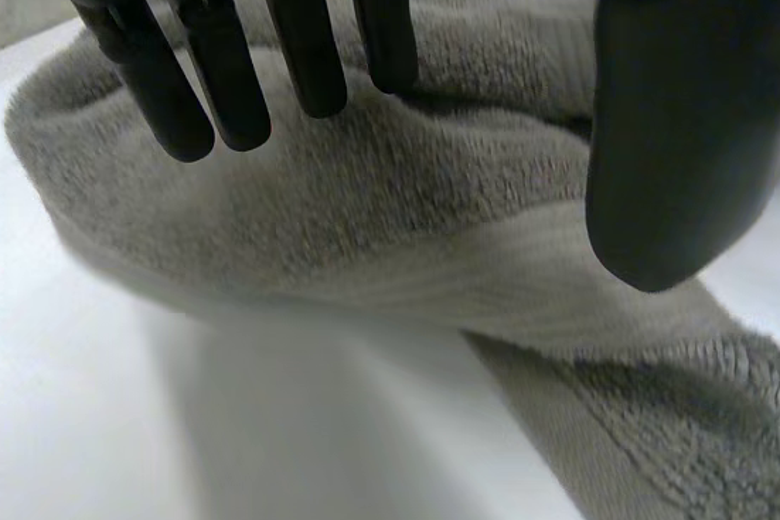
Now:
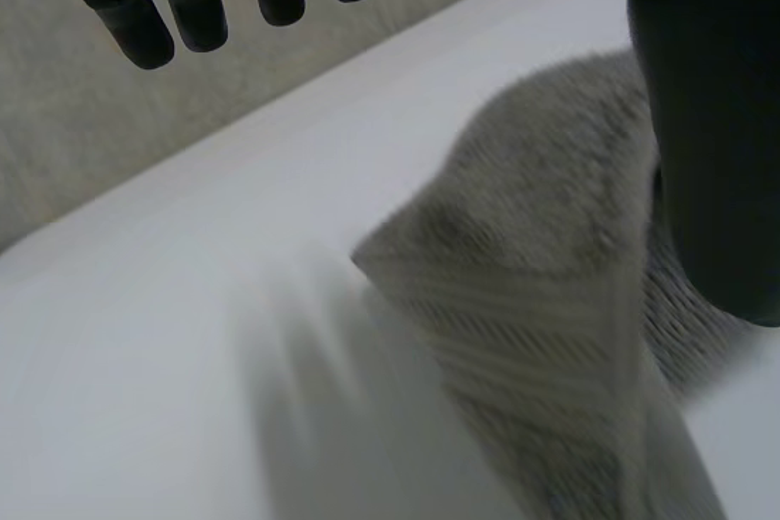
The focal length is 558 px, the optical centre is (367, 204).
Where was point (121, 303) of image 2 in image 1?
out of view
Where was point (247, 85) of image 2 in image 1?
[13, 12]
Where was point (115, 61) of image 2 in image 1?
out of view
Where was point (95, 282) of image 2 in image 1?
out of view
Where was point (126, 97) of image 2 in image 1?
out of view
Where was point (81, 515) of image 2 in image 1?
out of view
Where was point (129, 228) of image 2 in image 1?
out of view
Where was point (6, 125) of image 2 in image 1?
out of view
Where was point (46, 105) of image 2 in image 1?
out of view
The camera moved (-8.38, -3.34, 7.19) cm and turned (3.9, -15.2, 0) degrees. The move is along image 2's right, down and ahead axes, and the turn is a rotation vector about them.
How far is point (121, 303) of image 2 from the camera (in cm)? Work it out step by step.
Match in image 1: out of view, so can't triangulate
Depth ≈ 38.6 cm
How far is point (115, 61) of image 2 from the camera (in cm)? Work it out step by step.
Match in image 1: out of view, so can't triangulate
Depth ≈ 61.8 cm
